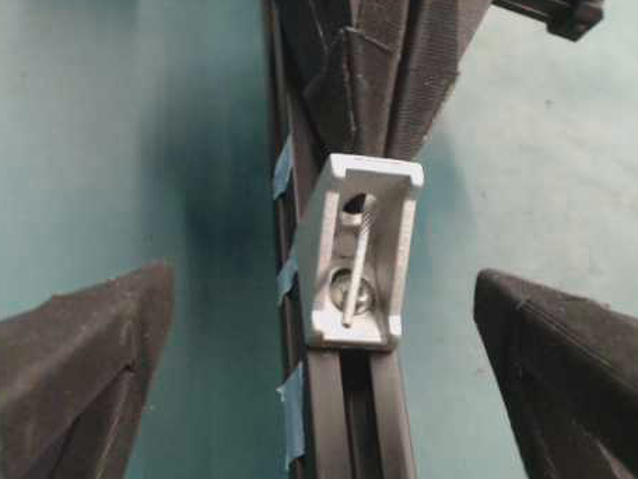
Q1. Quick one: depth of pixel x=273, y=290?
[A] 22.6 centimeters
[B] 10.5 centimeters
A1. [A]

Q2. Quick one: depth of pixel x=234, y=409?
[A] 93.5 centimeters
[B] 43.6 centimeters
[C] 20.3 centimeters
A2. [C]

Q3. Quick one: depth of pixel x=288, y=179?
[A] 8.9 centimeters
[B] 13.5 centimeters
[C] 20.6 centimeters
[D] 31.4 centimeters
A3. [C]

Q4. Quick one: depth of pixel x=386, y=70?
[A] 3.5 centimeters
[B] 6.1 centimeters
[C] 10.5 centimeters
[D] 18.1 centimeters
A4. [D]

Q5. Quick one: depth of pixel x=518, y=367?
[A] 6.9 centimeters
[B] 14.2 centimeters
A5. [B]

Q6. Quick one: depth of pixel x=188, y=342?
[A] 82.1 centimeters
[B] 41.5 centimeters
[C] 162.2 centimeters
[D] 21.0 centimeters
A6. [D]

